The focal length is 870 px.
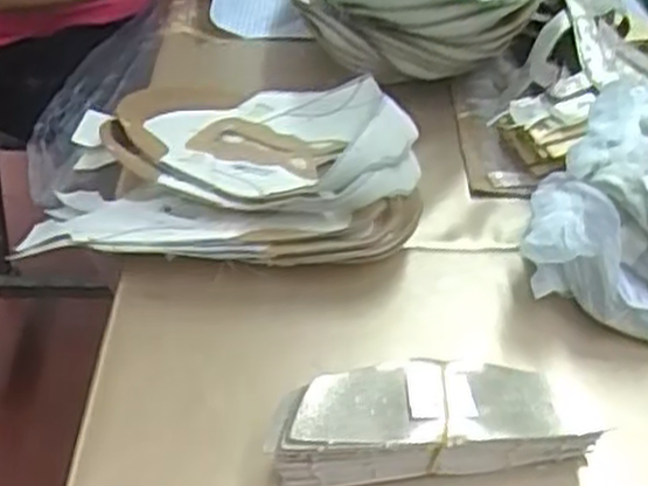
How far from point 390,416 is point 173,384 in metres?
0.134

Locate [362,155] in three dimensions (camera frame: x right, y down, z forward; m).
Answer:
(0.026, -0.060, 0.610)

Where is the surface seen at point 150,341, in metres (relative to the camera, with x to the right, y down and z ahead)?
(-0.109, 0.062, 0.536)

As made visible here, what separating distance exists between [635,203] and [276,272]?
0.229 meters

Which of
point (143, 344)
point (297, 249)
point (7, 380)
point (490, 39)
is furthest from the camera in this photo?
point (7, 380)

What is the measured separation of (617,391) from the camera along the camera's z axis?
0.546 meters

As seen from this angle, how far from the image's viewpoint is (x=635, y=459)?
507mm

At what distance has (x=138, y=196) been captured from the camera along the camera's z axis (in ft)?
2.120

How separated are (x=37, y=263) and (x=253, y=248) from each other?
3.187ft

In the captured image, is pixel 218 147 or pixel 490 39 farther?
pixel 490 39

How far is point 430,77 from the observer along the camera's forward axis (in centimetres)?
77.4

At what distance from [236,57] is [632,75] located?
38.1cm

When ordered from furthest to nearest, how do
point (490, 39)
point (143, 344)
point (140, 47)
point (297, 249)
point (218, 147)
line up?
1. point (140, 47)
2. point (490, 39)
3. point (218, 147)
4. point (297, 249)
5. point (143, 344)

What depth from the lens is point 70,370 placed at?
4.777ft

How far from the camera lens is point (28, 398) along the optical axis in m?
1.475

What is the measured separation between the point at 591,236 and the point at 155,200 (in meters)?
0.300

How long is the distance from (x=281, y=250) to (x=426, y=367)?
15.8 cm

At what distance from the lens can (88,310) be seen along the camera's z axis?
1448 millimetres

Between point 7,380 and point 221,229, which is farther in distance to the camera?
point 7,380

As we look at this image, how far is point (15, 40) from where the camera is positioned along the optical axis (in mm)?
1031

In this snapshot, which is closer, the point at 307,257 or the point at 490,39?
the point at 307,257

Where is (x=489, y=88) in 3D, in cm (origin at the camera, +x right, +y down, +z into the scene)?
(15.5, -14.6, 84.4)

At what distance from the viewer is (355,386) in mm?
460
